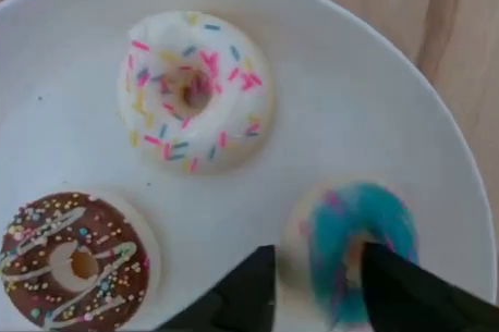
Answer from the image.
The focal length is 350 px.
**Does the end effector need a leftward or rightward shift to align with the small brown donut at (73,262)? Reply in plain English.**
Horizontally, the small brown donut at (73,262) is offset from the gripper to the left.

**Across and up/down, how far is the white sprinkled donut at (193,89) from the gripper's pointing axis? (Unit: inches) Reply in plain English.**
The sideways and vertical offset from the gripper's axis to the white sprinkled donut at (193,89) is 1.6 in to the left and 1.9 in up.

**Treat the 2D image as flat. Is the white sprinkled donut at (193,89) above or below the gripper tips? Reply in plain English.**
In the 2D image, the white sprinkled donut at (193,89) is above the gripper tips.

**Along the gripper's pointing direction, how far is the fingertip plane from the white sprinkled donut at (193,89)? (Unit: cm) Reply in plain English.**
Moving straight along its axis, the tool tip reaches the level of the white sprinkled donut at (193,89) after 2.4 cm.

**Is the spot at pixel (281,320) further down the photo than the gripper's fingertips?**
Yes.

